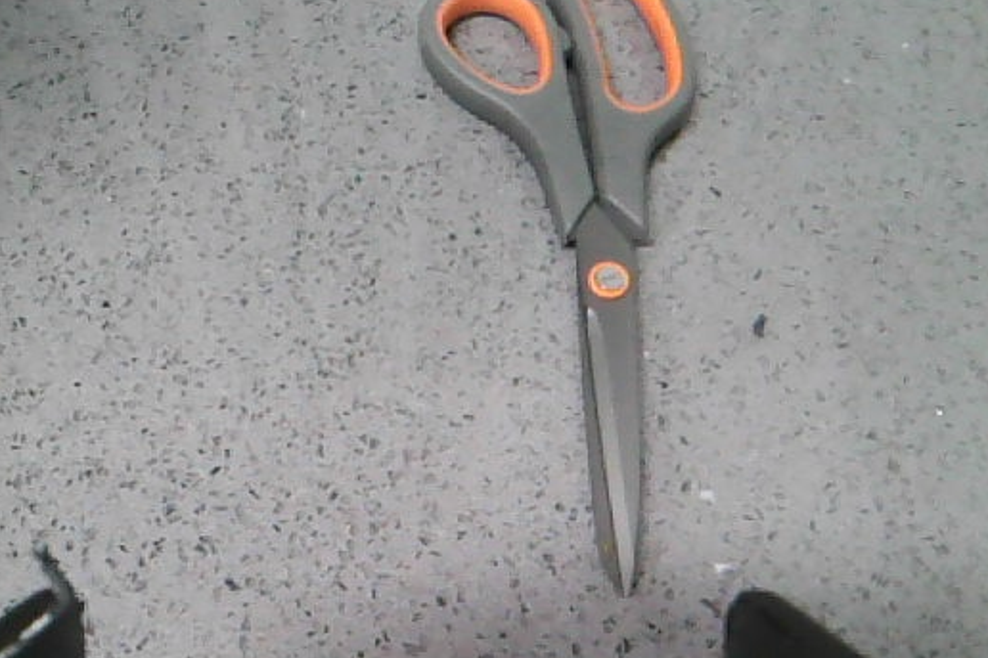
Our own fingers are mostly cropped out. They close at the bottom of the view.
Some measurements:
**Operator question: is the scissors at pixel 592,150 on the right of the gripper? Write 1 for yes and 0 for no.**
1

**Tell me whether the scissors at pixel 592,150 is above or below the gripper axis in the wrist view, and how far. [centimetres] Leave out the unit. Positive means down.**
-4.4

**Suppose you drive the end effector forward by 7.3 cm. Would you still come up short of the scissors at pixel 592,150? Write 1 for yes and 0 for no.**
1

